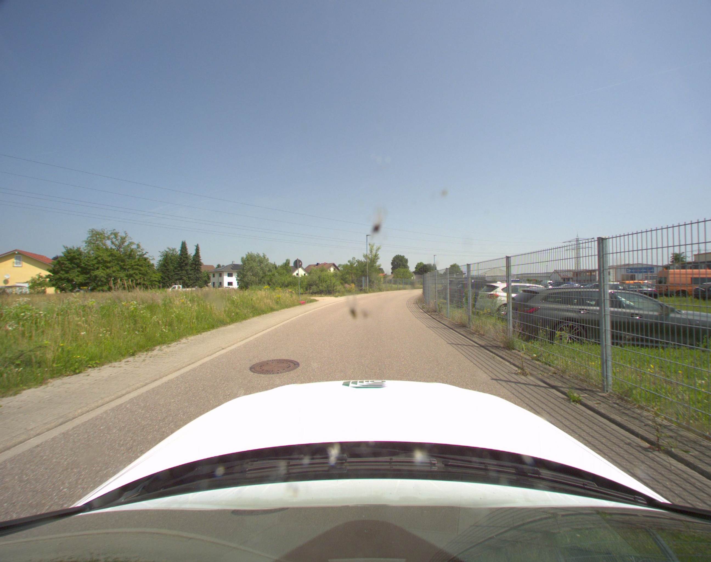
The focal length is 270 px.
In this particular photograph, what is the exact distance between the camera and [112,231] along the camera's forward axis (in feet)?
212

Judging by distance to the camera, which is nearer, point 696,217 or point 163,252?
point 696,217

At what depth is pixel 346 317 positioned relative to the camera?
11354mm

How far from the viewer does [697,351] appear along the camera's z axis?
17.7 feet

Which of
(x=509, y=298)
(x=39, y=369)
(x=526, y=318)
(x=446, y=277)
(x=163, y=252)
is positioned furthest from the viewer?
(x=163, y=252)

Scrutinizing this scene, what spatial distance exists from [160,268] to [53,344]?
79.5 meters

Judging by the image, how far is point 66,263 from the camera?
144 ft

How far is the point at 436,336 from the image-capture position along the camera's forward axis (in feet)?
24.3

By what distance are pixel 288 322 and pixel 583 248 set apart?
858 cm

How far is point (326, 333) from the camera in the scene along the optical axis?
772 centimetres

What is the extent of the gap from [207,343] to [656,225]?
25.8ft

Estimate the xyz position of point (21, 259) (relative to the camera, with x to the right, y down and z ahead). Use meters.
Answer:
(-69.17, -4.08, 54.28)

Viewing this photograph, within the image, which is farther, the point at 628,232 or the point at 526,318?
the point at 526,318

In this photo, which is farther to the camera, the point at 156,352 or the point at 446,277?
the point at 446,277

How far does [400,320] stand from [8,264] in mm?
83804

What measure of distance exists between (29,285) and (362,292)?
7178 centimetres

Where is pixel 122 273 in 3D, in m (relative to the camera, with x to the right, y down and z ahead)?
(-43.92, -1.03, 49.10)

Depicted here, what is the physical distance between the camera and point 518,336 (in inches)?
234

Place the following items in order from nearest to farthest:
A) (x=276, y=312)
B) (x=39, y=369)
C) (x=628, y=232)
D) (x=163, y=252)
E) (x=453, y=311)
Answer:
(x=628, y=232), (x=39, y=369), (x=453, y=311), (x=276, y=312), (x=163, y=252)

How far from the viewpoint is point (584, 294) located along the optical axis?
392 centimetres

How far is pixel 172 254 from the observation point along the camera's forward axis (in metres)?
71.1

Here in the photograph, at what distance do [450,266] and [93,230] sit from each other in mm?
79697

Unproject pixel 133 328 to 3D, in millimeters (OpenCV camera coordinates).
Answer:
(-5186, 1108, 6090)
